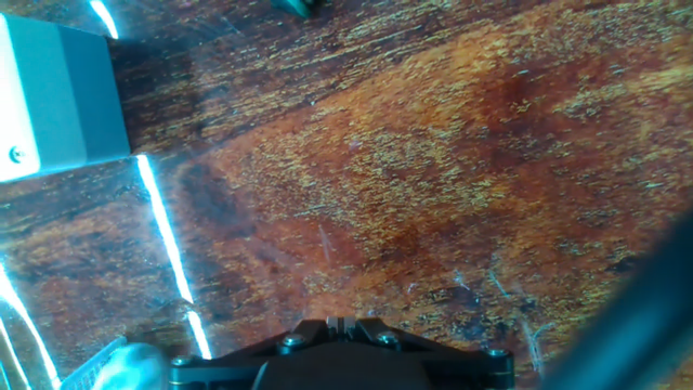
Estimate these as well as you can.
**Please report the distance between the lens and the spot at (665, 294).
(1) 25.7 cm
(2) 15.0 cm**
(1)

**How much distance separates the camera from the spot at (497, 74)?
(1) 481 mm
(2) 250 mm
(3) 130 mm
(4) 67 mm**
(2)

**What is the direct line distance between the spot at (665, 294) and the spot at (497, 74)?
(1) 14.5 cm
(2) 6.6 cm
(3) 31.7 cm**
(1)

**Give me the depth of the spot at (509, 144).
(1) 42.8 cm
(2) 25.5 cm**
(2)

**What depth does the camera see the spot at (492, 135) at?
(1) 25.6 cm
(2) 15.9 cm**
(1)

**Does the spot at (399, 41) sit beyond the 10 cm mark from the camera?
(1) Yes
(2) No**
(1)

